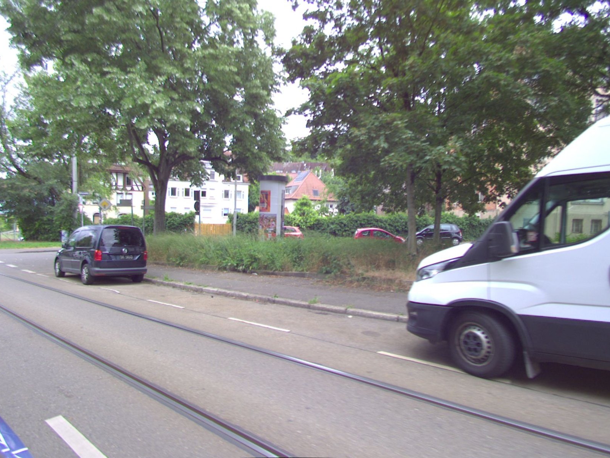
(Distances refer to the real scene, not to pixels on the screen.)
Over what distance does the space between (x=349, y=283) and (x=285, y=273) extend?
7.85 ft

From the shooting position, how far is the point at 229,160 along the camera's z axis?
2237 centimetres

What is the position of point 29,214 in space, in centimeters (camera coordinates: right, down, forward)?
(-2716, -137, 3649)

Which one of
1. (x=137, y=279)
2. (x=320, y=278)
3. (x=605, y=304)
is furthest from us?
(x=137, y=279)

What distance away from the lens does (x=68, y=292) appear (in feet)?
30.6

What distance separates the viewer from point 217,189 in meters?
64.0

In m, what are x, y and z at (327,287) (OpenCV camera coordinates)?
(0.57, 1.44, 9.70)

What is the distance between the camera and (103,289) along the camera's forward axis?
10636 millimetres

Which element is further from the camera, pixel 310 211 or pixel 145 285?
pixel 310 211

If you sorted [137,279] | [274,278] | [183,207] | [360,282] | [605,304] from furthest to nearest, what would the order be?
[183,207], [137,279], [274,278], [360,282], [605,304]

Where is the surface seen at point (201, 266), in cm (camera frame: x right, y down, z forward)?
(-384, 136, 1396)

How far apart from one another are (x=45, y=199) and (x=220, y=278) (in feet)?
113

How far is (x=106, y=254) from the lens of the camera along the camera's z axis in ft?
36.2

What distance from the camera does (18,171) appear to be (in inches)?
1381

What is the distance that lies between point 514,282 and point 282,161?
18697mm

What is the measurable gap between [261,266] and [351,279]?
347 cm

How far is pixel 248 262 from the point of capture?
1261cm

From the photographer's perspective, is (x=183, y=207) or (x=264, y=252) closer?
(x=264, y=252)

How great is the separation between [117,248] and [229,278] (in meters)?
3.46

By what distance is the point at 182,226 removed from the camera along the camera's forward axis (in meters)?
32.5

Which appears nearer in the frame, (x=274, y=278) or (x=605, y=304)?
(x=605, y=304)

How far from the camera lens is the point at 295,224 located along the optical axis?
106ft

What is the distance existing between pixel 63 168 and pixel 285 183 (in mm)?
31808
